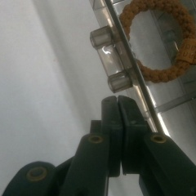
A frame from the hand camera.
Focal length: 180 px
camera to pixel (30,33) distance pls 6.6 inches
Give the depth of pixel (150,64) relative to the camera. 7.2 inches
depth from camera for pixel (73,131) 6.6 inches
